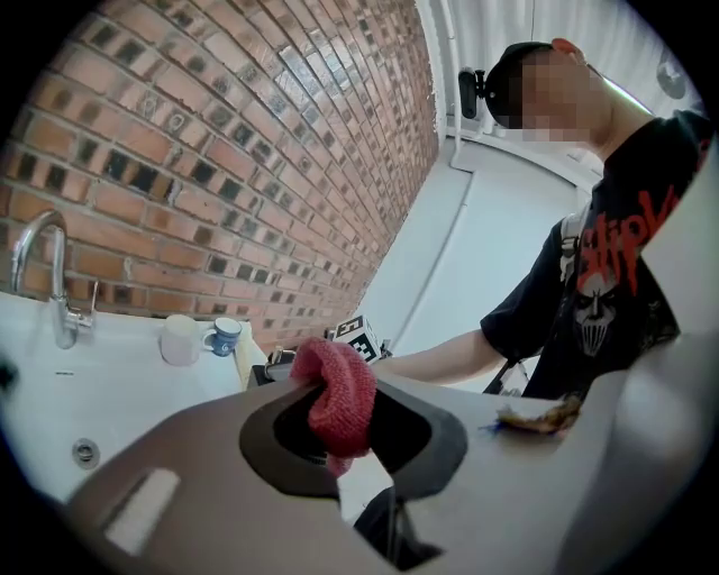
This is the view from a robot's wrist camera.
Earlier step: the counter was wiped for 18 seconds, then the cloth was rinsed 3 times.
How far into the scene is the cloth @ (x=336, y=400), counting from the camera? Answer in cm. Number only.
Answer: 6.9
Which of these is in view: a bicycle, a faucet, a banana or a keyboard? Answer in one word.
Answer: Faucet
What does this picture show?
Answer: A gripper holds a reddish-pink cloth near a white sink and a brick wall, while a person in a black T-shirt and cap stands to the right.
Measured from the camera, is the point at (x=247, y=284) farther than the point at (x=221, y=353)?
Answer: yes
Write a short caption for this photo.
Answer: A pink cloth held in a gripper beside a sink.
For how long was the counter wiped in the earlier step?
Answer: 18 seconds
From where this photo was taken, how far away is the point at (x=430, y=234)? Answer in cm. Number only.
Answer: 118.4
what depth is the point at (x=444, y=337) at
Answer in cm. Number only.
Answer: 103.9
